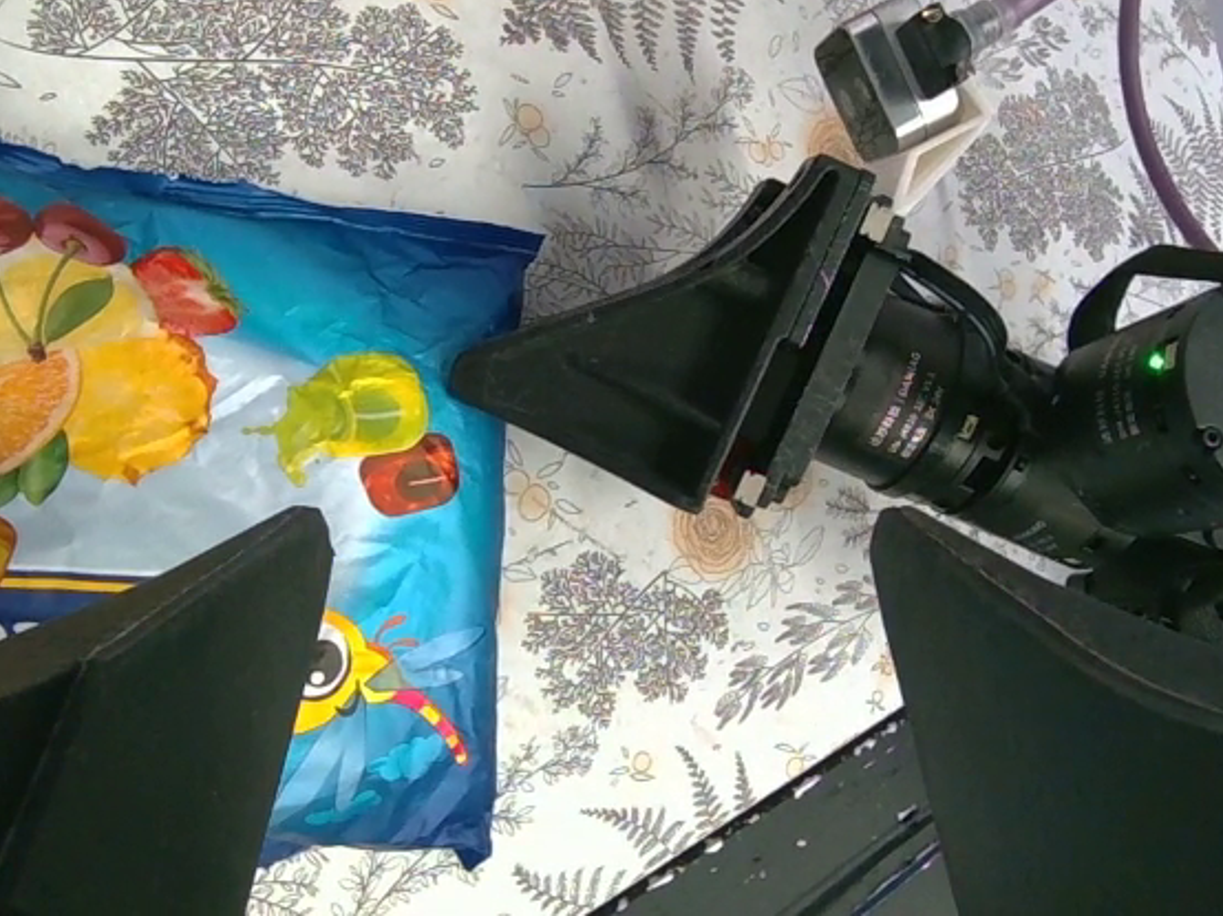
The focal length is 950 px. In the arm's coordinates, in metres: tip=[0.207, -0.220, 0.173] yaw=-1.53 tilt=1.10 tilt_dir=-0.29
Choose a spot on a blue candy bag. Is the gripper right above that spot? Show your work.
Blue candy bag: at (51, 363)
Where the gripper would land: (362, 514)
Offset right in the picture ≈ -0.074 m
Offset up in the picture ≈ 0.035 m
Picture right, in the arm's axes = (cos(yaw), sin(yaw)) = (cos(-1.53), sin(-1.53)) = (0.041, -0.999)
Picture up, in the arm's axes = (-sin(yaw), cos(yaw)) = (0.999, 0.041)
Move = offset right * picture right + offset up * picture up = -0.074 * (0.041, -0.999) + 0.035 * (0.999, 0.041) = (0.032, 0.075) m
New position = tip + move = (0.207, -0.220) + (0.032, 0.075) = (0.239, -0.145) m
Distance to move = sqrt(0.032^2 + 0.075^2) = 0.082 m
Lined up (within 0.02 m)? 0.082 >= 0.02, so no
